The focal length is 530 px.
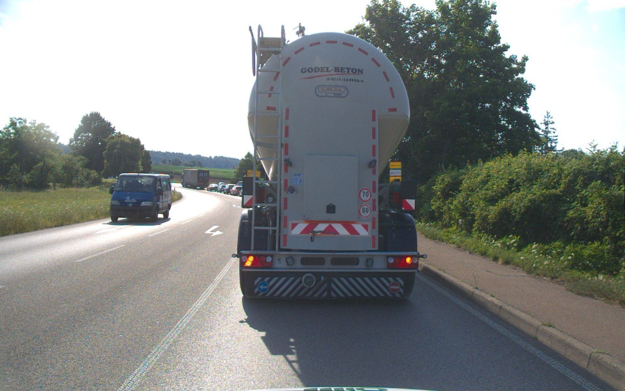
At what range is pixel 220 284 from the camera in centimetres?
871

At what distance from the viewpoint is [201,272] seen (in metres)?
9.97

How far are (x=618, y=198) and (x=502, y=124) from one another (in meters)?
18.4

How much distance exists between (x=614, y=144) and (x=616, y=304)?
18.1 ft

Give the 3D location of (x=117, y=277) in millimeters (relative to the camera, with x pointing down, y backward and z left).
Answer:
(1408, -9110, 3463)

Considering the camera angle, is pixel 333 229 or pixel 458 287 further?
pixel 458 287

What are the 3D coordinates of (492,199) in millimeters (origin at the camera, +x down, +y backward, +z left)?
(201, -14415, -4797)

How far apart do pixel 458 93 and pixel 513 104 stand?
2.85 metres

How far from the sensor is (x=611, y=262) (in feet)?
29.2

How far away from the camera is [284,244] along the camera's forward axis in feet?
22.4

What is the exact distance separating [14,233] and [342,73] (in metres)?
13.9

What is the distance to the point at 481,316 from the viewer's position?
22.0 ft

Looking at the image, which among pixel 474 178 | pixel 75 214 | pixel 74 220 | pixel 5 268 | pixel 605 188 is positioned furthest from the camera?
pixel 75 214

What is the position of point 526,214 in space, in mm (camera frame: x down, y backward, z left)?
(469, -11823, -4705)

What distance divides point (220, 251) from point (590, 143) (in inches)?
358

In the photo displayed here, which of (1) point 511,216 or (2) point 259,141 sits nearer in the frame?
(2) point 259,141

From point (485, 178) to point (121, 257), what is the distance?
10470 millimetres

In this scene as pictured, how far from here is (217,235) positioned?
58.9 ft

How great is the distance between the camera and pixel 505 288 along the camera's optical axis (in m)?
7.90

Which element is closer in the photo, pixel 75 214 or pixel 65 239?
pixel 65 239

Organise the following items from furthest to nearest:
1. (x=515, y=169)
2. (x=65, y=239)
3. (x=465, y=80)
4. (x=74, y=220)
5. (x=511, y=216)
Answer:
1. (x=465, y=80)
2. (x=74, y=220)
3. (x=65, y=239)
4. (x=515, y=169)
5. (x=511, y=216)

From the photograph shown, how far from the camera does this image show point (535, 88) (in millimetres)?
26747

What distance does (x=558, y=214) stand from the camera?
10901mm
